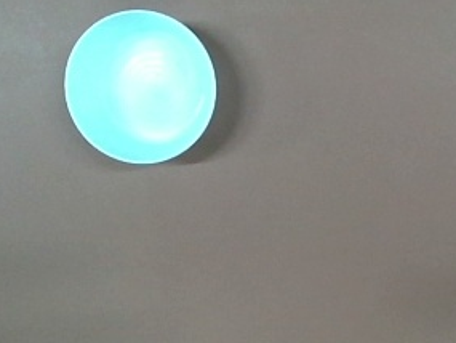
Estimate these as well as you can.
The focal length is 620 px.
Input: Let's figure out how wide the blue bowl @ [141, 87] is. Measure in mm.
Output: 122
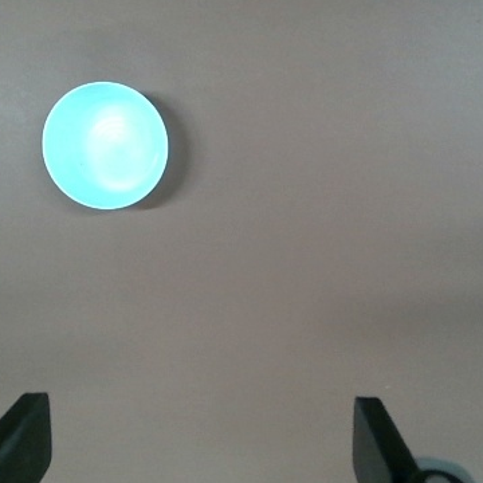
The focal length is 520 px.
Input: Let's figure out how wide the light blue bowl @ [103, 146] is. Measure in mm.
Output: 121
